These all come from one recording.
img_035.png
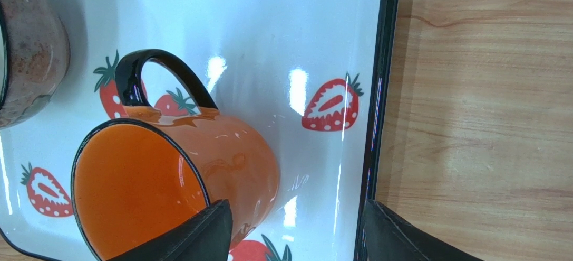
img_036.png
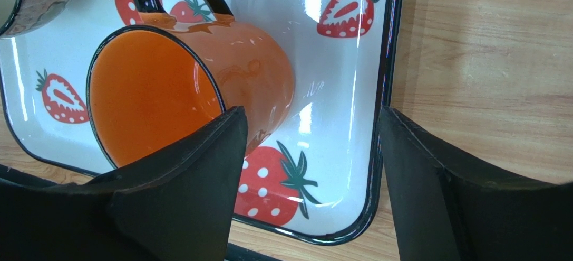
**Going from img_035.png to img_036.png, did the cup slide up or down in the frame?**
up

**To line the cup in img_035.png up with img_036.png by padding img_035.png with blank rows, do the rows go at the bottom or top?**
bottom

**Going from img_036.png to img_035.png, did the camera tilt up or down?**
up

